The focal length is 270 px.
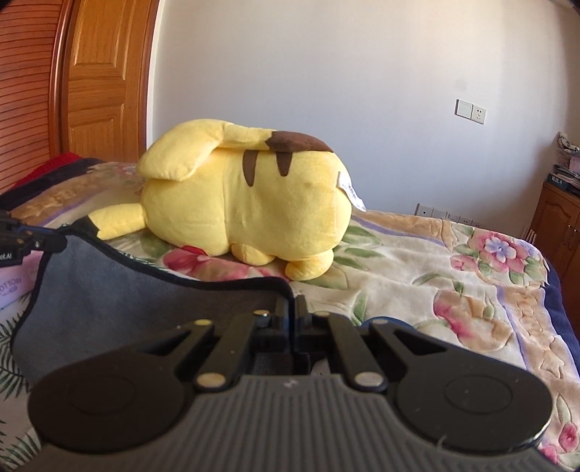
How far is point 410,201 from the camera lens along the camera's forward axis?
1299mm

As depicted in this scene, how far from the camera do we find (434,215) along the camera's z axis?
1.284m

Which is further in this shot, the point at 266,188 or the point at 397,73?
the point at 397,73

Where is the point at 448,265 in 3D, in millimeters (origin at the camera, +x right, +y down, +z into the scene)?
(324, 54, 486)

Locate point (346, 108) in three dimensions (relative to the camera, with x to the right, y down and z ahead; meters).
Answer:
(0.269, -0.643, 1.198)

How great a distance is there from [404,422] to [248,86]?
153.1cm

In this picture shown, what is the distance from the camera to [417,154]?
1186mm

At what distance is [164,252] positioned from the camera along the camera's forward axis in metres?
0.419

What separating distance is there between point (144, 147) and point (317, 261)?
1.664 metres

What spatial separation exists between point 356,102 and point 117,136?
54.77 inches

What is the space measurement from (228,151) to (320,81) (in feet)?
3.331

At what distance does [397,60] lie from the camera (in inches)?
39.95

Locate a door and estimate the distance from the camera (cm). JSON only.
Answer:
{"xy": [105, 80], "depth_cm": 104.1}

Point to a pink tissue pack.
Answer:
[15, 280]

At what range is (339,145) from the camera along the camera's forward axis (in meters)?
1.292

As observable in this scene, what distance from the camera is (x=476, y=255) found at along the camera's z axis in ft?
1.716

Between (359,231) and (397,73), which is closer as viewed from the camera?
(359,231)

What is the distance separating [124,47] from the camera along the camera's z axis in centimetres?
106.0

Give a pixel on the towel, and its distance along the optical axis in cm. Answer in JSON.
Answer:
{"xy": [145, 301], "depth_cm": 18.9}

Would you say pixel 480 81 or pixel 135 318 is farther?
pixel 480 81
